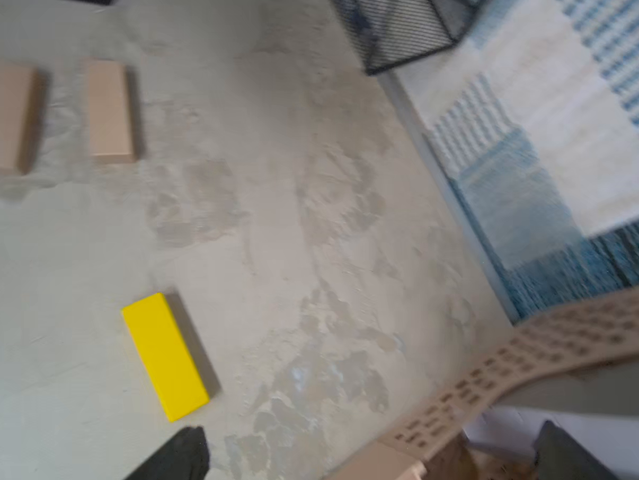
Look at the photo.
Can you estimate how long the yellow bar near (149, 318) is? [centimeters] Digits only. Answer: 9.0
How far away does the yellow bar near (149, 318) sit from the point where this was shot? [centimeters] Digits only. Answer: 28.0
